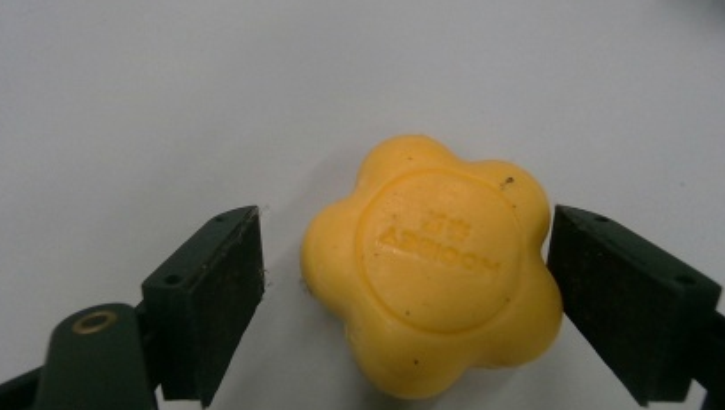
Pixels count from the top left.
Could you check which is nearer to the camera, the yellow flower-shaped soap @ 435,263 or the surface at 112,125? the yellow flower-shaped soap @ 435,263
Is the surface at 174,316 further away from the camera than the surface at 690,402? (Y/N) N
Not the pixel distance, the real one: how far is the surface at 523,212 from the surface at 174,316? 7.7 cm
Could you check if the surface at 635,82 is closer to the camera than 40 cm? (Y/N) Y
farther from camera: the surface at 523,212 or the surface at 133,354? the surface at 523,212
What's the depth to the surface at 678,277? 6.3 cm
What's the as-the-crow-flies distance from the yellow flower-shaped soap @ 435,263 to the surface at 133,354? 5.8 cm
